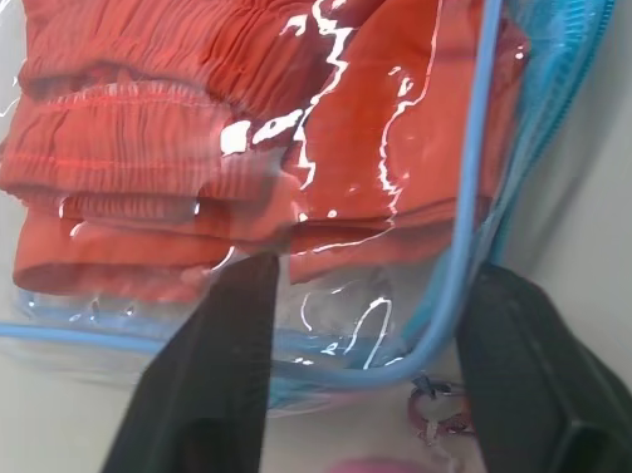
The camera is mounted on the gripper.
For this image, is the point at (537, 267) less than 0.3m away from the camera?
yes
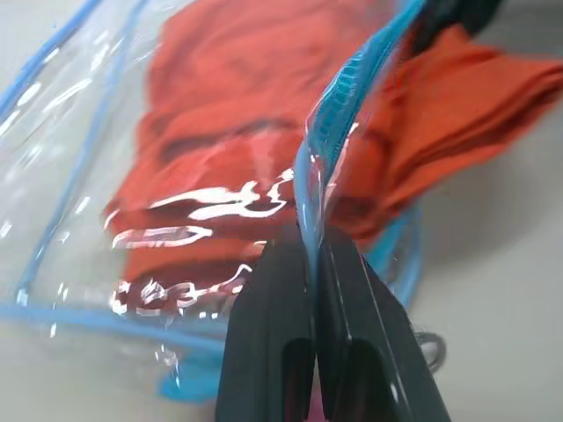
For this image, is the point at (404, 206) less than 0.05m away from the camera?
no
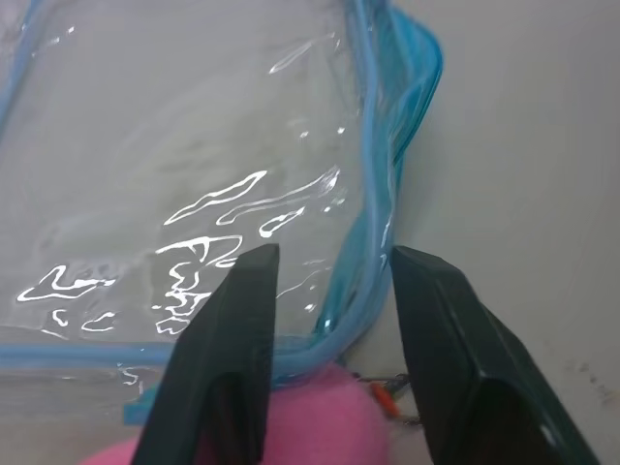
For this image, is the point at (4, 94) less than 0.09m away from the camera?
no
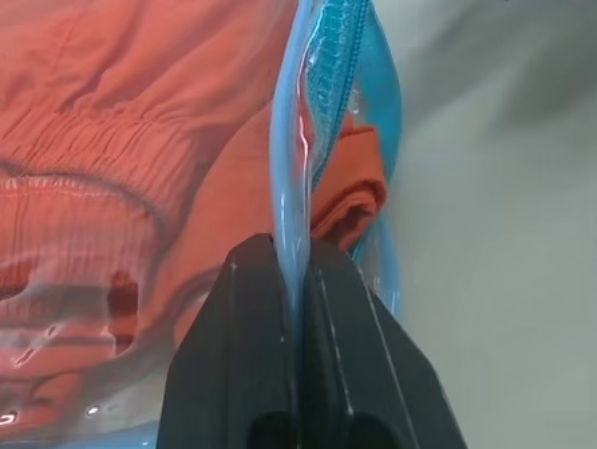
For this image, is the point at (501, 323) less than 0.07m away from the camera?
no
